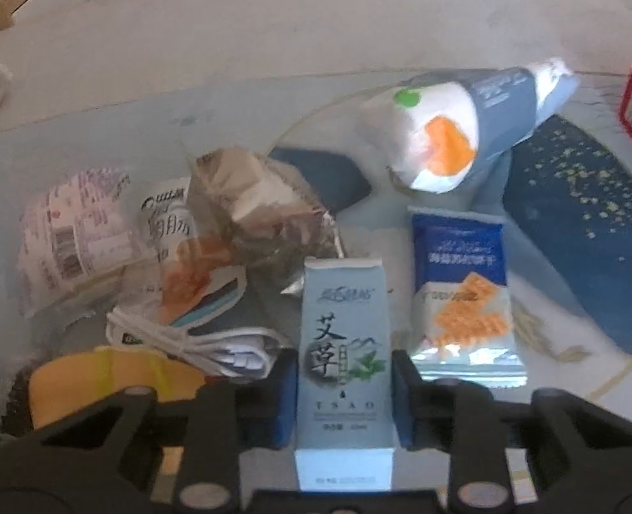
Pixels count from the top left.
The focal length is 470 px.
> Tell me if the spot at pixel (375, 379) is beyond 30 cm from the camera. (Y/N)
N
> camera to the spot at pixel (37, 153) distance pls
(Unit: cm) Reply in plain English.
The camera is 32.6 cm from the spot at pixel (37, 153).
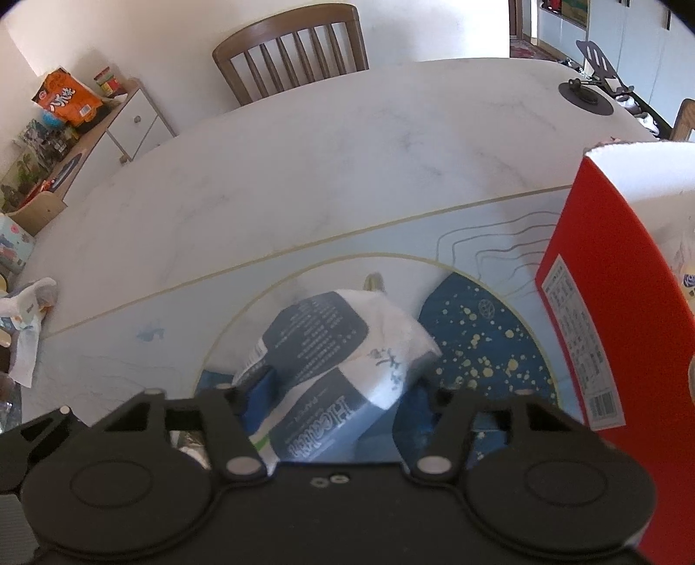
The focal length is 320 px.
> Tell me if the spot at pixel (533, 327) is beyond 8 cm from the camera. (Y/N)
Y
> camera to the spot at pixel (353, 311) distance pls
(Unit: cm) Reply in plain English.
The camera is 13.7 cm from the spot at pixel (353, 311).
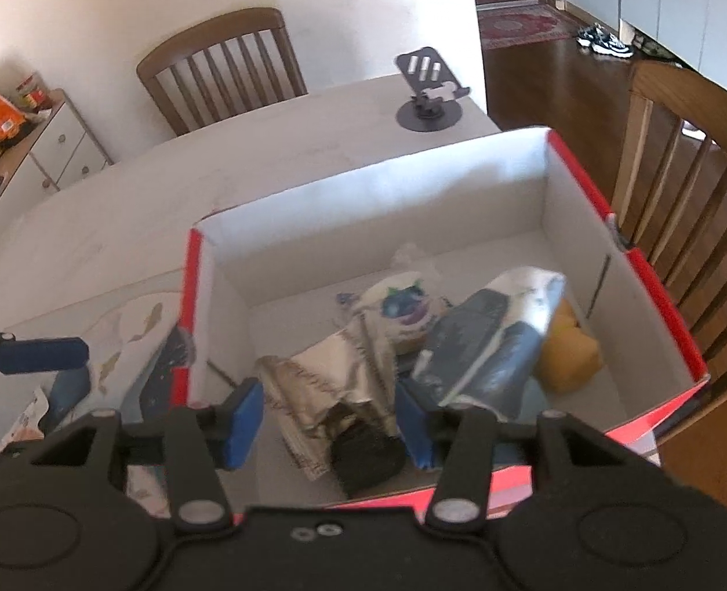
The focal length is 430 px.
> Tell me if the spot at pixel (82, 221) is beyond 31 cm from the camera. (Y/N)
Y
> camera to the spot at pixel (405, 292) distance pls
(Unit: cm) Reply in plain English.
The camera is 30.6 cm from the spot at pixel (405, 292).
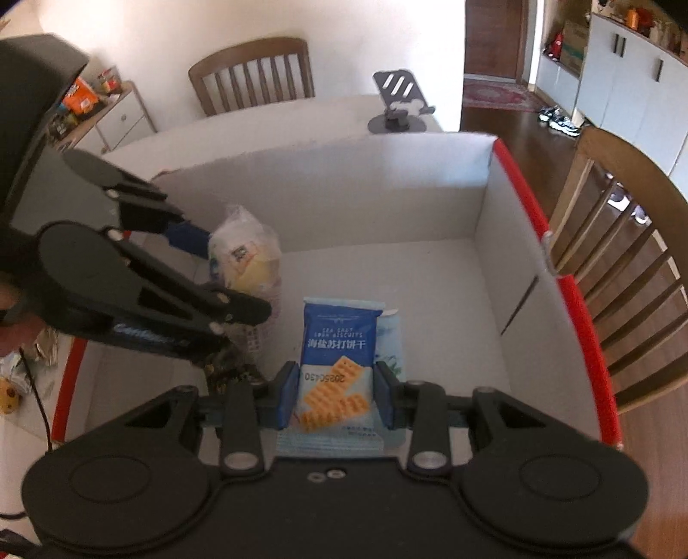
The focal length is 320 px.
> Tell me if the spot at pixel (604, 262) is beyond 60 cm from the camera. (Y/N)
Y
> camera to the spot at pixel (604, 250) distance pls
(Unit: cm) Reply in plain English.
The camera is 44.3 cm from the spot at pixel (604, 250).
